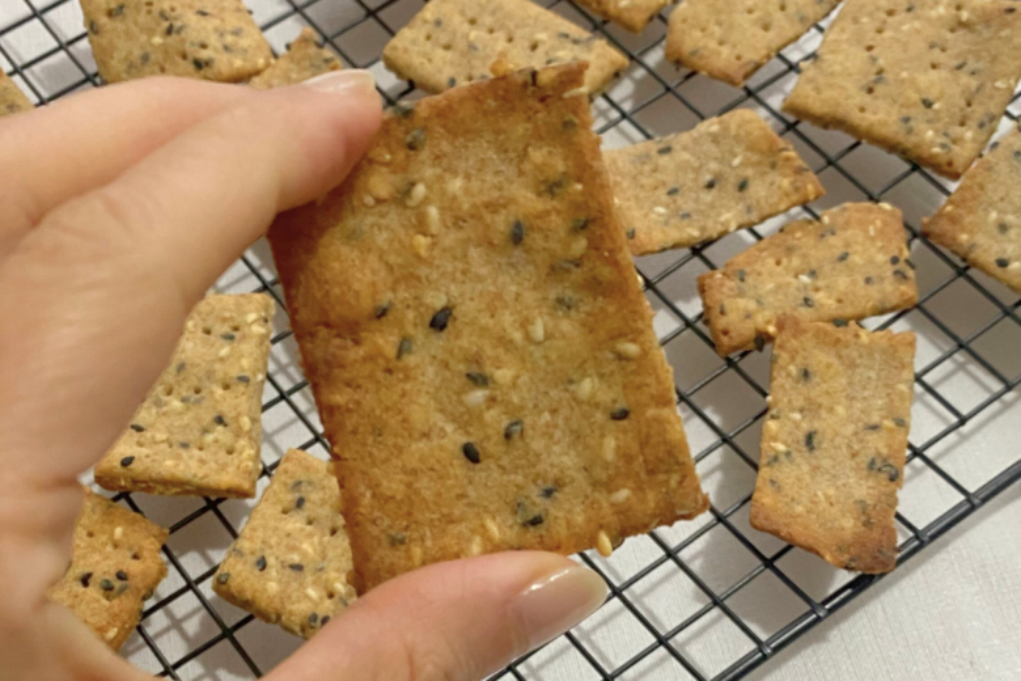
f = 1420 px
Prompt: Planning a pinch grasp on the cracker held by hand located at [486, 335]: how wide is it?
[a] 1.9 inches [b] 0.8 inches [c] 1.2 inches
Response: a

Prompt: the depth at the cracker held by hand located at [486, 335]?
[a] 13.0 inches [b] 4.5 inches [c] 7.7 inches
Response: c

